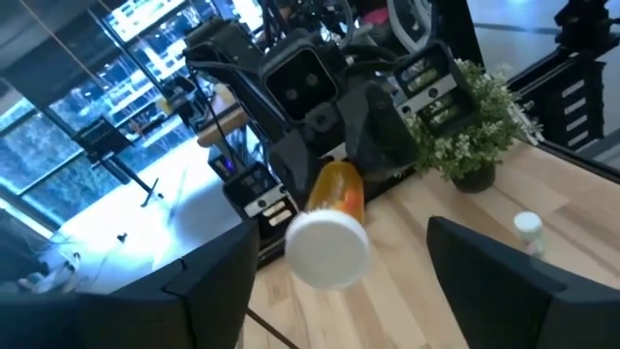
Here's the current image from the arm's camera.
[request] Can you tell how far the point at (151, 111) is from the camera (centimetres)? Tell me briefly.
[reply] I'd say 379.0 centimeters.
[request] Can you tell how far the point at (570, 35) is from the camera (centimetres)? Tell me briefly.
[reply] I'd say 60.9 centimeters.
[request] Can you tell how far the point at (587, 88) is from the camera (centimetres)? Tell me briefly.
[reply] I'd say 61.5 centimeters.
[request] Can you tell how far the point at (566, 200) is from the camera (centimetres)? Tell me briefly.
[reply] I'd say 43.0 centimeters.
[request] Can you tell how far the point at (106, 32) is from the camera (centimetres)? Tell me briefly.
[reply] I'd say 355.4 centimeters.
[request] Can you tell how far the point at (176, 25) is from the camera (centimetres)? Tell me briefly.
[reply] I'd say 366.8 centimeters.
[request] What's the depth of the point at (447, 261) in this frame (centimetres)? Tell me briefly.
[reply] It's about 9.2 centimeters away.
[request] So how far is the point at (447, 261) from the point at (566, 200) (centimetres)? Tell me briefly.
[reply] About 46.0 centimeters apart.
